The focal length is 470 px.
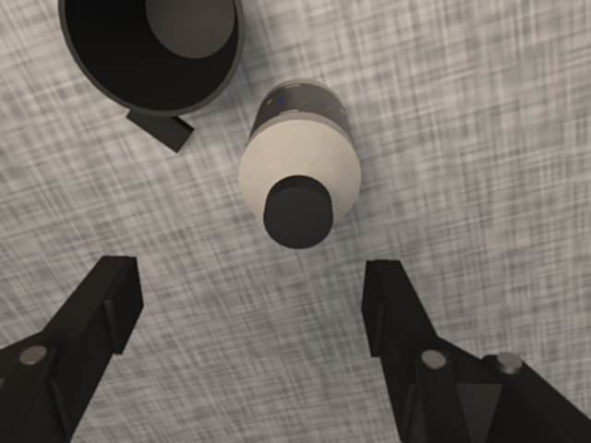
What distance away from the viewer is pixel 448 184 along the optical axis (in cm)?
34.1

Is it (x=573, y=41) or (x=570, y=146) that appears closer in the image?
(x=573, y=41)

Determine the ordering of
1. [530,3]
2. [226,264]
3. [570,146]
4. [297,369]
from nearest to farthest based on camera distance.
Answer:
1. [530,3]
2. [570,146]
3. [226,264]
4. [297,369]

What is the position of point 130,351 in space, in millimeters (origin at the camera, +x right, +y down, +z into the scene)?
(-149, 118, 425)

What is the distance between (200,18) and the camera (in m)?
0.288

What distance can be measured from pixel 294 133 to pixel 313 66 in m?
0.105

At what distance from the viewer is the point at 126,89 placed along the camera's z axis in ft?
0.792

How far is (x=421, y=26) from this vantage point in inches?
11.47

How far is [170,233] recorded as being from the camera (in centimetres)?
36.6

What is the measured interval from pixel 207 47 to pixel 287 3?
5.7 centimetres

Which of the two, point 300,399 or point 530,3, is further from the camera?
point 300,399

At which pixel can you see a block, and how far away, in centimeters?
(163, 128), 31.5 centimeters

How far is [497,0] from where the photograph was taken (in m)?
0.284

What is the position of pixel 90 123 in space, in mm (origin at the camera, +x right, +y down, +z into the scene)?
(-142, -68, 325)

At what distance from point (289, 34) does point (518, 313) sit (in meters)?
0.291

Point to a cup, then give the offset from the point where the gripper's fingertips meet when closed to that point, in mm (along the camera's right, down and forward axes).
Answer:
(156,50), offset (-72, -122, 151)

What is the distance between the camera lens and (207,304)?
39.8 centimetres

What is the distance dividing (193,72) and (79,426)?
390mm

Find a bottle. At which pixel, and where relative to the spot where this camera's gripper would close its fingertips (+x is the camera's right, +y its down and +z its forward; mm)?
(300, 163), offset (15, -44, 75)

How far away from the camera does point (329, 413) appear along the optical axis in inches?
18.02
